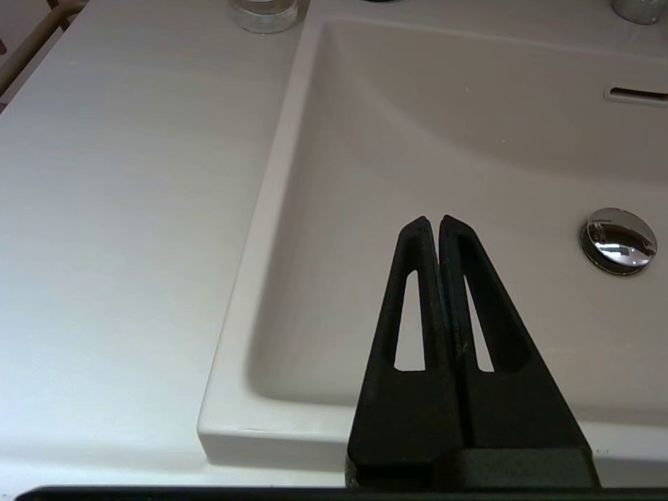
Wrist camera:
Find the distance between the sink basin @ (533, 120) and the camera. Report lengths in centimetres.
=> 43.9 cm.
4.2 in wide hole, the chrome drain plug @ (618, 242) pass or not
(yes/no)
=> Yes.
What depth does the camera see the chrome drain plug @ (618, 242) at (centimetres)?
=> 42.8 cm.
